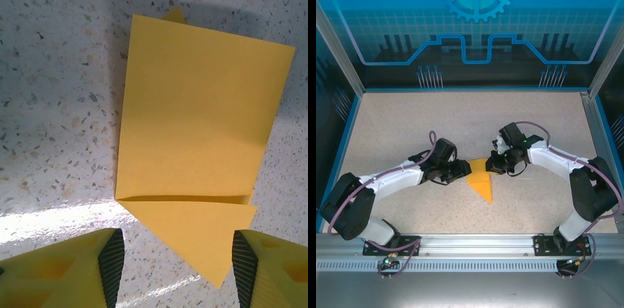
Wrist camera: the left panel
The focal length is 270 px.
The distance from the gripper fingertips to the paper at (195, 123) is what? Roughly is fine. 7 centimeters
